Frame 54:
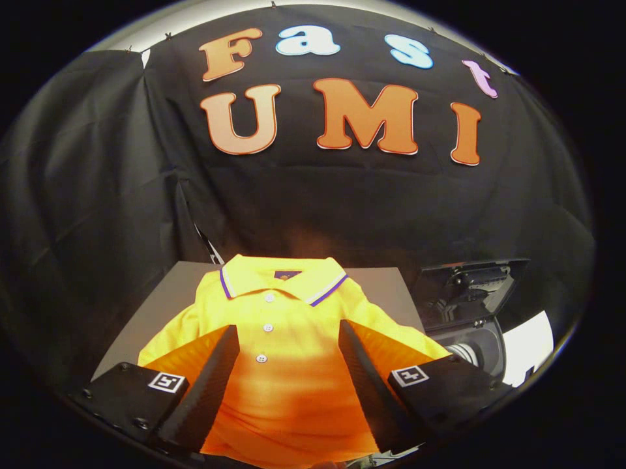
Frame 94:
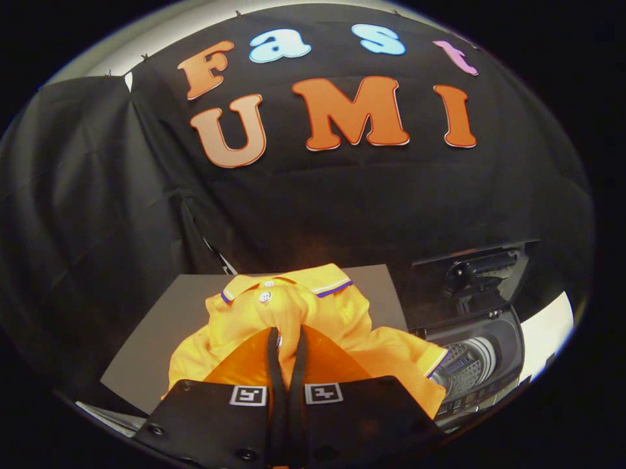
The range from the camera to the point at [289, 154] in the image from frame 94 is 30 inches.
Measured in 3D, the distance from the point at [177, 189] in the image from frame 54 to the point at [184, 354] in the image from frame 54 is 38 inches.
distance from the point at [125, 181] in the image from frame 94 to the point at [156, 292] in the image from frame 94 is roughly 24 inches
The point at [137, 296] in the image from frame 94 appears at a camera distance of 26 inches.
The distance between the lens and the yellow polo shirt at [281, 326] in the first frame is 7 inches.
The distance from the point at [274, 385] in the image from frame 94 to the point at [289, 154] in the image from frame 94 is 32 inches.
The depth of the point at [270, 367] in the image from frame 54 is 5 inches.
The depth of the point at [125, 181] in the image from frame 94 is 24 inches.
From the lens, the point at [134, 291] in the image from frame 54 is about 26 inches away.
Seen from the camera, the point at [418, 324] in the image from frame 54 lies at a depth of 9 inches.
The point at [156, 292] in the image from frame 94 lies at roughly 30 inches from the camera.
